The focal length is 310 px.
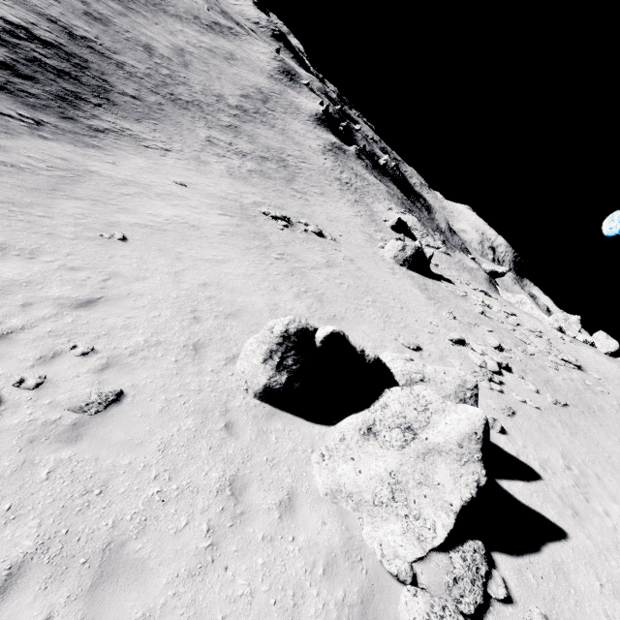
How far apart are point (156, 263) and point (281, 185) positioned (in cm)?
3005

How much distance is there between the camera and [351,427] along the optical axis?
7668 millimetres

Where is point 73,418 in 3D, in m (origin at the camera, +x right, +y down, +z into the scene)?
(-4.65, 2.14, 6.09)

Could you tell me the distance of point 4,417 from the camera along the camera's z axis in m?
5.66

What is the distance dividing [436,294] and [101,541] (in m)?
24.1

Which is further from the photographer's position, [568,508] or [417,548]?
[568,508]

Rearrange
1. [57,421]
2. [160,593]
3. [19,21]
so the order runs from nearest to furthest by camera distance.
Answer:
[160,593]
[57,421]
[19,21]

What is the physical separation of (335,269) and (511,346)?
1193 cm

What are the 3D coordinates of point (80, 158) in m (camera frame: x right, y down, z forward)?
(-12.86, -8.51, 17.41)

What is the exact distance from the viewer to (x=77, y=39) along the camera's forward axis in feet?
106

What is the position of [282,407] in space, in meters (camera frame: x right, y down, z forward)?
(-0.73, 2.59, 8.24)

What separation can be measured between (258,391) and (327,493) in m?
2.92

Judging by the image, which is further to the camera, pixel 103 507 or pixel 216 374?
pixel 216 374

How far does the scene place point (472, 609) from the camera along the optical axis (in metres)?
5.55

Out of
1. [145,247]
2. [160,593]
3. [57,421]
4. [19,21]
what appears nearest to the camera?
[160,593]

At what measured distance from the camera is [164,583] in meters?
4.63

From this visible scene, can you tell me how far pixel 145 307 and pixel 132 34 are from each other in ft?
202

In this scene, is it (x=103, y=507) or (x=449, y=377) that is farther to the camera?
(x=449, y=377)

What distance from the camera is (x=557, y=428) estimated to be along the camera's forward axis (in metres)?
12.2

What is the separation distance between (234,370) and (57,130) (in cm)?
2023

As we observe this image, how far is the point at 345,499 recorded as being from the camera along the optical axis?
21.7 feet

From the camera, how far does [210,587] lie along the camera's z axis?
4777mm

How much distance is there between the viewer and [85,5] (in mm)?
42875
